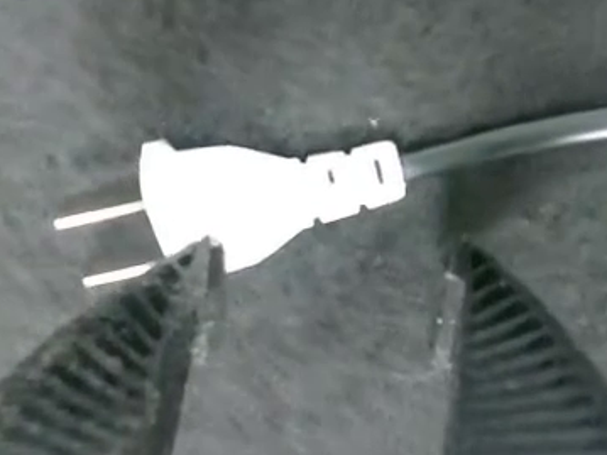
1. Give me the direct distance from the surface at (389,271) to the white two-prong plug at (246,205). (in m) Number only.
0.026
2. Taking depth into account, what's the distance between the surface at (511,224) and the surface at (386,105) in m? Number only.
0.029
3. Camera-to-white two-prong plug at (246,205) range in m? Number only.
0.118
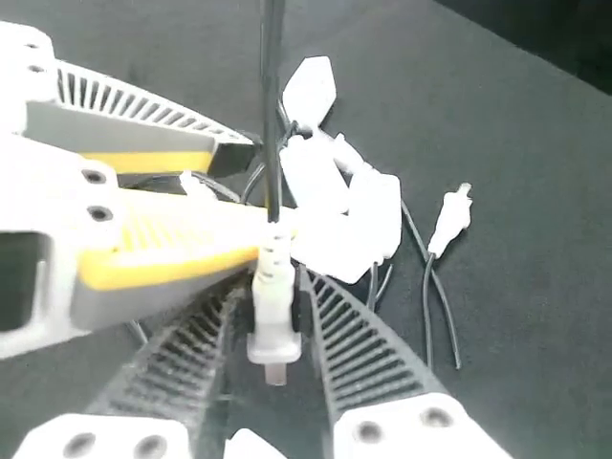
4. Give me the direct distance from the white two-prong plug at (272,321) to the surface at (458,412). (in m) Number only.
0.052
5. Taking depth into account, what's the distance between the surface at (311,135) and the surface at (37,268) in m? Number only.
0.236
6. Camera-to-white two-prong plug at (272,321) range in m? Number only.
0.115
